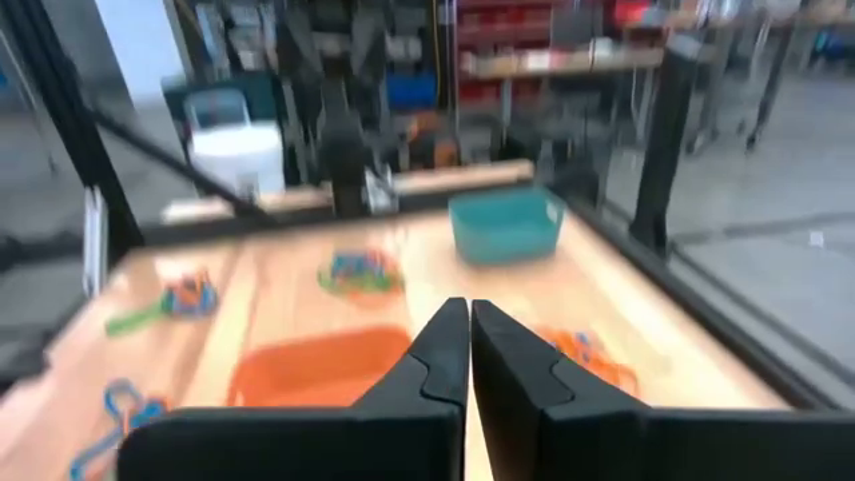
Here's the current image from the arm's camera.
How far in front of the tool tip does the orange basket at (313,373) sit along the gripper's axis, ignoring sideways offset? The orange basket at (313,373) is 240 mm ahead.
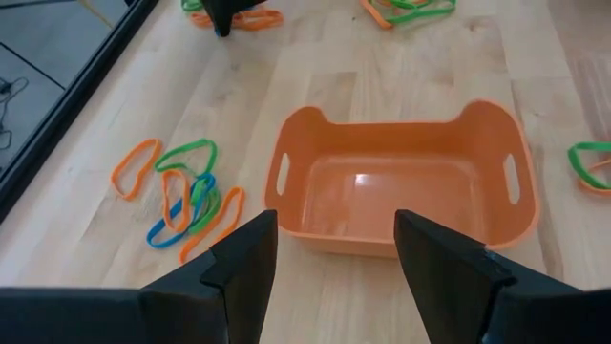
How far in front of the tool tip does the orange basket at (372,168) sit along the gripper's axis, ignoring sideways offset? The orange basket at (372,168) is 145 mm ahead.
